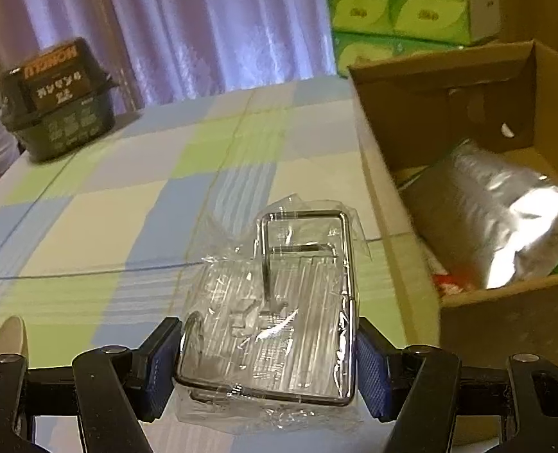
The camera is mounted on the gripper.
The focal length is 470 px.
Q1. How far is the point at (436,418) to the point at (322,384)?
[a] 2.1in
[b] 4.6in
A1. [a]

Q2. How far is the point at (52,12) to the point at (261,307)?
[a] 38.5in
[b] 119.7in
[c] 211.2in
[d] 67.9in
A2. [d]

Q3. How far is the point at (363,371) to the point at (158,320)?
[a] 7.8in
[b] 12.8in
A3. [b]

